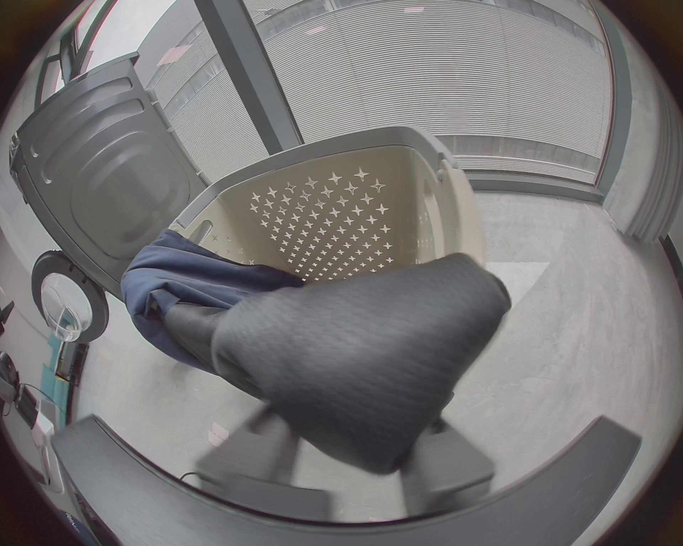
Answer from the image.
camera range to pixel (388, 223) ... 11.3in
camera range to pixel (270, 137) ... 20.9in
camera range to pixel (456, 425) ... 9.4in
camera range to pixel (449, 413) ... 10.1in
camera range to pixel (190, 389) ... 16.5in
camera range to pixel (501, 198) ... 21.4in
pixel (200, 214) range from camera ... 10.9in
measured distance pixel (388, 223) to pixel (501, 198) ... 24.8in
